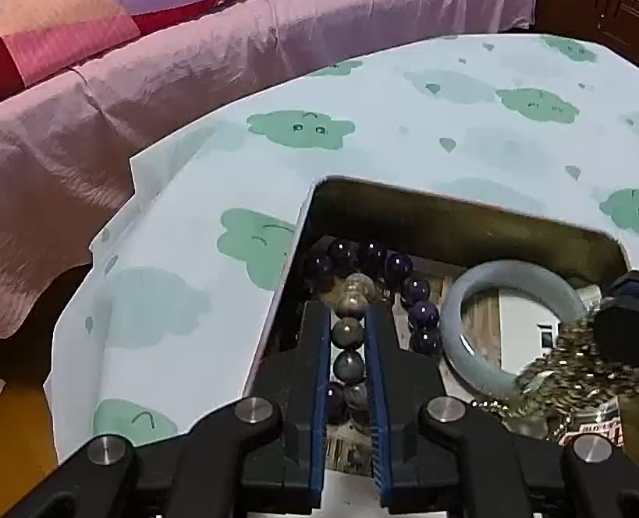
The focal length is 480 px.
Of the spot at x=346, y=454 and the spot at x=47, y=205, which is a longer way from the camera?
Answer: the spot at x=47, y=205
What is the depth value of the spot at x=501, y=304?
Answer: about 221 mm
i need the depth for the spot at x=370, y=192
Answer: about 208 mm
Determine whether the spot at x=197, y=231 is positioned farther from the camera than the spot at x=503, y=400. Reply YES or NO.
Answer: YES
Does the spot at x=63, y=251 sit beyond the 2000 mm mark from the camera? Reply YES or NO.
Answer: NO
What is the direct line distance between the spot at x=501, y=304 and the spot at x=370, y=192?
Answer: about 85 mm
